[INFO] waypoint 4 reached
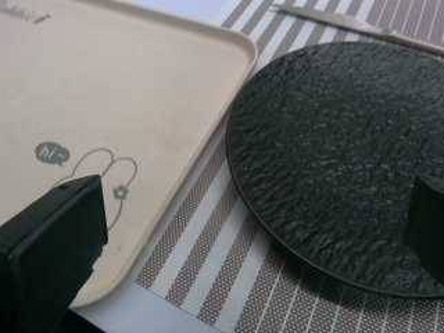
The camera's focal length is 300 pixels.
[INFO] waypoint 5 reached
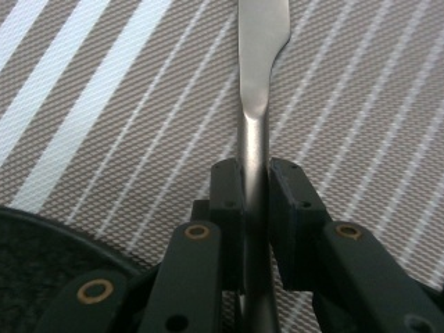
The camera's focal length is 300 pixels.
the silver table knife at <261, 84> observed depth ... 9.7 cm.
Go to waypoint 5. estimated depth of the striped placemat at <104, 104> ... 11.9 cm.
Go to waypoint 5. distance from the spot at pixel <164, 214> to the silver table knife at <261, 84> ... 5.8 cm.
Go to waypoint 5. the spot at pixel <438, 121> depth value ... 11.4 cm.
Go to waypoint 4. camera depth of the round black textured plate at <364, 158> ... 21.6 cm.
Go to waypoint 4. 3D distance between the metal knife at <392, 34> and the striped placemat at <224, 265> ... 27.6 cm.
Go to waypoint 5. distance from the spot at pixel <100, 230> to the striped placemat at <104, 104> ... 4.9 cm.
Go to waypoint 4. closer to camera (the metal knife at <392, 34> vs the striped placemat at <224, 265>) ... The striped placemat.
